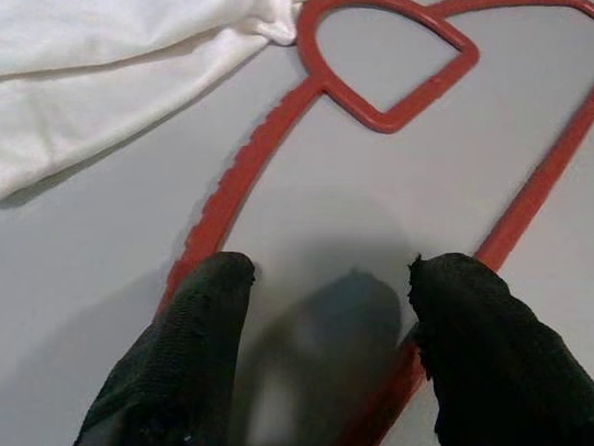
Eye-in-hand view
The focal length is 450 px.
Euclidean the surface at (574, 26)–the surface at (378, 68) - 0.142 m
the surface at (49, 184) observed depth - 0.113 m
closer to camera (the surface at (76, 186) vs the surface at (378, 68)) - the surface at (76, 186)
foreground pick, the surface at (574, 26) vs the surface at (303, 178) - the surface at (303, 178)
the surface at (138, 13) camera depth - 0.136 m
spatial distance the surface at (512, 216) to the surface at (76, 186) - 0.130 m
